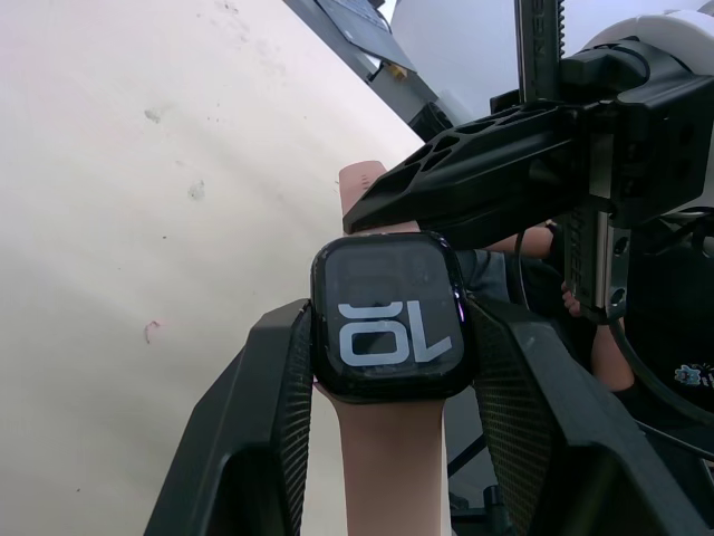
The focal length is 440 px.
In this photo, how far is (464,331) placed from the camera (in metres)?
0.09

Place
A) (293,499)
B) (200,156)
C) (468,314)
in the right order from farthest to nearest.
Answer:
(200,156) → (468,314) → (293,499)

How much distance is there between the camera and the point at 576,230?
133 mm

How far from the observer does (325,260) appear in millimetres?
101

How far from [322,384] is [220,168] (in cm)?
18.8

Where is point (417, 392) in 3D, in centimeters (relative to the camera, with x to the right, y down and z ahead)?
(1.2, 2.4, 8.4)

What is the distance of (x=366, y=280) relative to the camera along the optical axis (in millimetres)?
98

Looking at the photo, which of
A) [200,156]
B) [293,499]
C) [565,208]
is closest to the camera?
[293,499]

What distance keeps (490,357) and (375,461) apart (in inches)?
1.27

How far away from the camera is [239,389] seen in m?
0.07

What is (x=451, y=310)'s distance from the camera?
94mm

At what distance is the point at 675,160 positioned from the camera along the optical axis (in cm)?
11.0

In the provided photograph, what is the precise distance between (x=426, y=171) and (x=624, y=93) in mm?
55

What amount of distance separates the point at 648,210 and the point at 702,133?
2.2 centimetres

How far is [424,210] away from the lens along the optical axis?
112 millimetres

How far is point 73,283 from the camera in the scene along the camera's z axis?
0.471ft

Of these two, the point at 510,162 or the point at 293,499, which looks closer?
the point at 293,499

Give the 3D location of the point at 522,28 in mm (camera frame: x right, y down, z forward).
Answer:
(44, -63, 113)

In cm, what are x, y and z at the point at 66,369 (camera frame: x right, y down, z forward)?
(-8.6, 3.0, 12.7)

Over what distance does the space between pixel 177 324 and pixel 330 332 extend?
0.09 meters

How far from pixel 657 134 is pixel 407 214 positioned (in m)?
0.06

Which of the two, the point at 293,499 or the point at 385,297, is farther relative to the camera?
the point at 385,297

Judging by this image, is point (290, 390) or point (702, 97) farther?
point (702, 97)
